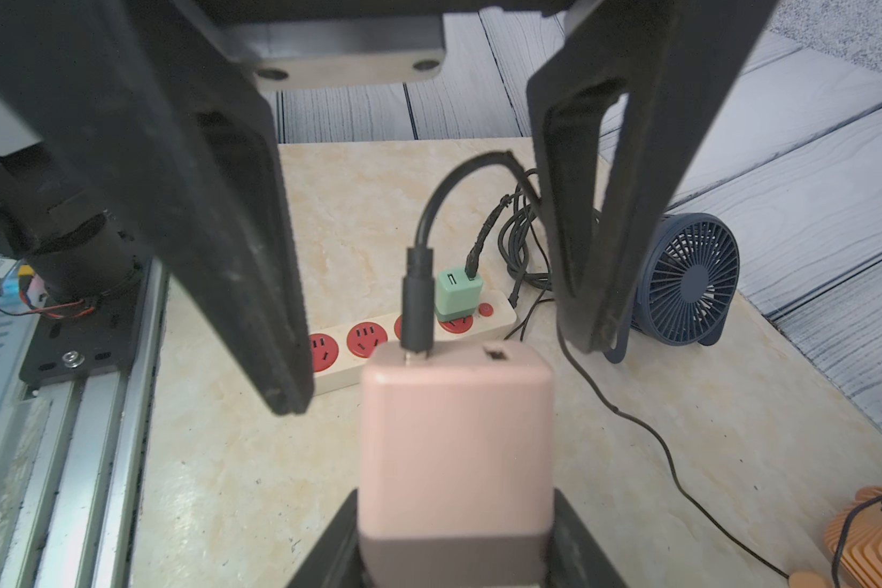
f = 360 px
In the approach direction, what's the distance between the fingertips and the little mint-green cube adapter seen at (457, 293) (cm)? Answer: Approximately 23.3 centimeters.
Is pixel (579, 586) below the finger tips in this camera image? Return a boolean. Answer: True.
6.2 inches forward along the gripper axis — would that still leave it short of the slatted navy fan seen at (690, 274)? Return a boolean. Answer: true
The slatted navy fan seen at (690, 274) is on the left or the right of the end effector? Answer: right
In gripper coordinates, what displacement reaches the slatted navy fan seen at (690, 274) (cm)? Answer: 22.4 centimeters right, 5.6 centimeters down, 25.7 centimeters forward.
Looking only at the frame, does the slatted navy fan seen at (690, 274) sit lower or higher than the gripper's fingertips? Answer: Higher.
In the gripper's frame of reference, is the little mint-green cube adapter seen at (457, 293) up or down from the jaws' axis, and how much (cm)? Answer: 6.4 centimeters down.
